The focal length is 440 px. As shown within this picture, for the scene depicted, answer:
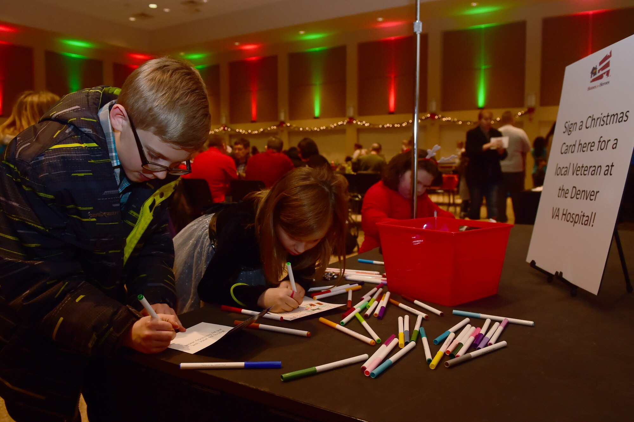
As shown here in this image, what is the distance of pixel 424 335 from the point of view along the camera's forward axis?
0.91m

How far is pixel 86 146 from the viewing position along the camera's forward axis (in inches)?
35.1

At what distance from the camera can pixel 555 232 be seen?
4.67 feet

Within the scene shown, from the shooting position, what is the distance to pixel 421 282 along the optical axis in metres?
1.18

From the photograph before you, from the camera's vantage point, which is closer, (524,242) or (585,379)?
(585,379)

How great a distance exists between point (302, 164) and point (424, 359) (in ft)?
15.1

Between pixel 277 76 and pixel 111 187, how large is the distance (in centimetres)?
1151

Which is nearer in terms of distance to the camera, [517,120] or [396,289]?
[396,289]

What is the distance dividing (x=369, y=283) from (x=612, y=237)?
2.15 feet

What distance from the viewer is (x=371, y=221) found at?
7.74 ft

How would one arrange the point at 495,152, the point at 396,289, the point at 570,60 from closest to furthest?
the point at 396,289, the point at 495,152, the point at 570,60

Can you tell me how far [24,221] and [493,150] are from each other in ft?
16.7

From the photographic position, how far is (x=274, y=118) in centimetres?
1210

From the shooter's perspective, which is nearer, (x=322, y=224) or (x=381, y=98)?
(x=322, y=224)

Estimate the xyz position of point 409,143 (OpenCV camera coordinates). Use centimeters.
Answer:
(193, -141, 927)

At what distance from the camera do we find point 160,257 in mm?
1244

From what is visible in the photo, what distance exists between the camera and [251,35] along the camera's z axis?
1041 cm

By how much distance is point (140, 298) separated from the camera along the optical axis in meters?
0.83

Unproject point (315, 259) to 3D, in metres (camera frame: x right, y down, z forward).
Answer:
(0.00, 0.15, 1.42)

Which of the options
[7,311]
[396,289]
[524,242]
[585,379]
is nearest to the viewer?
[585,379]

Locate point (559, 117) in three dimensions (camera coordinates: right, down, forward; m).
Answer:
(0.86, -0.33, 1.57)

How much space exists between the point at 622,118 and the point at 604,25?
936 cm

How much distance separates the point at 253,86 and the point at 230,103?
881 mm
